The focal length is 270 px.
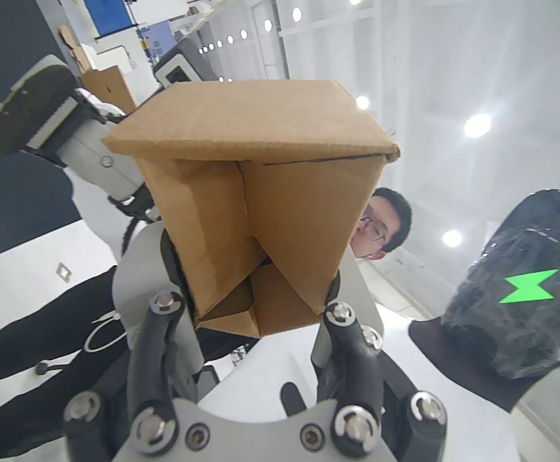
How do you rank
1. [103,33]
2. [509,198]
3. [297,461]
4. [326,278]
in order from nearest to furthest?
[297,461], [326,278], [509,198], [103,33]

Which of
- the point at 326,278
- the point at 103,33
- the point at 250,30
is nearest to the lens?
the point at 326,278

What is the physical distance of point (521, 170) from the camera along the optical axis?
3.82 meters

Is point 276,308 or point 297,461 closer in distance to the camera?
point 297,461

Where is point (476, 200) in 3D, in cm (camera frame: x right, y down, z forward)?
(318.2, -49.4, 454.0)

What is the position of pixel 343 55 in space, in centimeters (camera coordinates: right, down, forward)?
(125.1, -347.3, 556.5)

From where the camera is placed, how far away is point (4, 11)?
0.66 m

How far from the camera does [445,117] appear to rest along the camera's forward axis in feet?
14.94

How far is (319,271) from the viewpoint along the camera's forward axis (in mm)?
106

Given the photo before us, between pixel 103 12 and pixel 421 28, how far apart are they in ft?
19.21

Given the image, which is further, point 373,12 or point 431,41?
point 373,12

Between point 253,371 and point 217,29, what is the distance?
27.906ft

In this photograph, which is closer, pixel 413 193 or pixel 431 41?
pixel 431 41

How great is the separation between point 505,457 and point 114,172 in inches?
16.29

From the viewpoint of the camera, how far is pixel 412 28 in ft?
14.69

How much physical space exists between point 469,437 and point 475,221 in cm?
542.8

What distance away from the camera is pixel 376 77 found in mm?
5304

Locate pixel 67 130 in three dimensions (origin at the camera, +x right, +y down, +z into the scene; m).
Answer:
(-0.144, -0.069, 0.172)

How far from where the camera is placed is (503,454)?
22.3 cm

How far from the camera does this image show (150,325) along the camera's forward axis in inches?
3.01

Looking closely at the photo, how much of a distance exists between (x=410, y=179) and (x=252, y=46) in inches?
190.88

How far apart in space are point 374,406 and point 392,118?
242.41 inches

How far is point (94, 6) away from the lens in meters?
4.93
